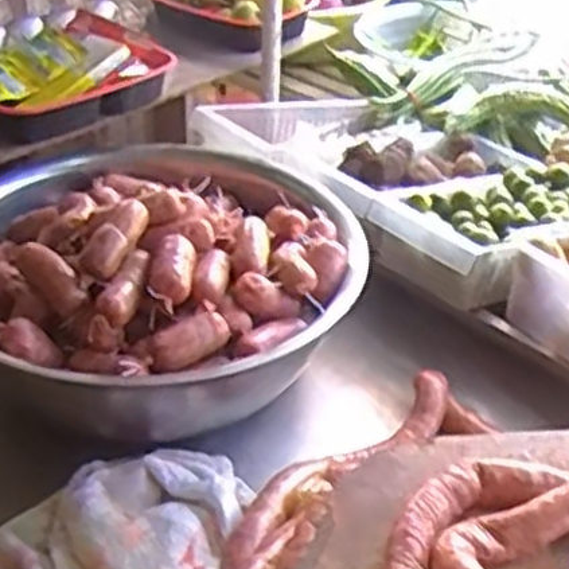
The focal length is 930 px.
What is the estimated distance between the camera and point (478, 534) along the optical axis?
56.7 centimetres

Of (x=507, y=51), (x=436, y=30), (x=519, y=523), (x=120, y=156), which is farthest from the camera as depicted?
(x=436, y=30)

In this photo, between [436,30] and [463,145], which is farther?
[436,30]

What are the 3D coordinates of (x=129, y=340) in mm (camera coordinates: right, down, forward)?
(-123, 45, 735)

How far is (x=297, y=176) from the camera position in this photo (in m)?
0.92

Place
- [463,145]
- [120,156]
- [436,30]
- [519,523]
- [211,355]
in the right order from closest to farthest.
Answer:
[519,523], [211,355], [120,156], [463,145], [436,30]

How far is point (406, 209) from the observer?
89.5cm

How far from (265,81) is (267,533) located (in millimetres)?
592

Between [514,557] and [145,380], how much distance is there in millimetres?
276

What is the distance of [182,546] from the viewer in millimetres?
645

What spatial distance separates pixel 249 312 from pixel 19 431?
22.1cm

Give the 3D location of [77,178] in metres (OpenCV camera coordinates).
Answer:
(-0.210, -0.108, 0.936)

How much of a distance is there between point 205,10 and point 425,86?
11.48 inches

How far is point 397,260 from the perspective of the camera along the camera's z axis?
2.951 feet

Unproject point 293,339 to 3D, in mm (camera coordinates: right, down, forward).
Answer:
(7, 42, 707)

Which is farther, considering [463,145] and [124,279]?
[463,145]

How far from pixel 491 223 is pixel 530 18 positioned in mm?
662

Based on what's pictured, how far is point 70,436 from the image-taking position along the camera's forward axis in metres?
0.75

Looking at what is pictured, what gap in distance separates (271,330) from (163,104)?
1.366ft

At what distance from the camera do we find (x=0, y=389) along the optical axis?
80.4cm

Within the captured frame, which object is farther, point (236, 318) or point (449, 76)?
point (449, 76)

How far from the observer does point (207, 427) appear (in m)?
0.76

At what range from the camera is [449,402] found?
79.5 centimetres
